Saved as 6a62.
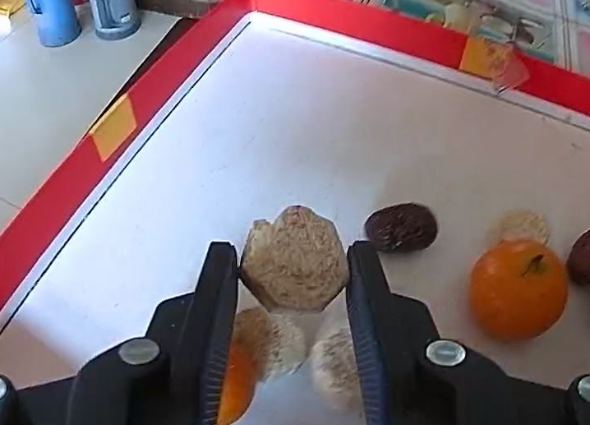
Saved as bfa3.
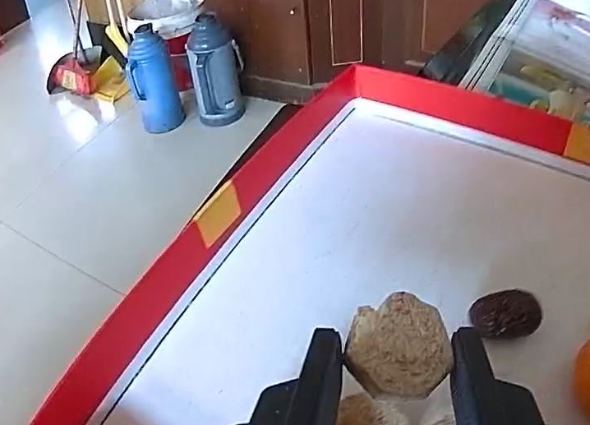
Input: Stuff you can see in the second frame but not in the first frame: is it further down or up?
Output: Up.
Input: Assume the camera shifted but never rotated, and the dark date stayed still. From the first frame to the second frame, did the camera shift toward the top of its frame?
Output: Yes.
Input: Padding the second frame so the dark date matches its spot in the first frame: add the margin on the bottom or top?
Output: Bottom.
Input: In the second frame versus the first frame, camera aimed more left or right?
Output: Left.
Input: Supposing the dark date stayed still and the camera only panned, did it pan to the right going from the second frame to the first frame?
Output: Yes.
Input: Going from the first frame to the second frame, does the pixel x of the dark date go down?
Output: No.
